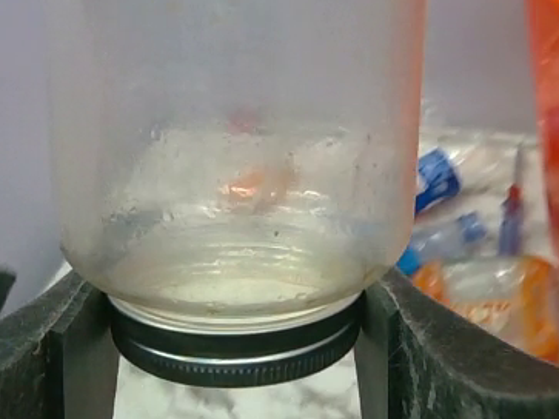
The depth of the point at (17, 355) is 8.3 cm.
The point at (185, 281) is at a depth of 11.0 cm.
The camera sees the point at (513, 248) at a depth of 65.6 cm.
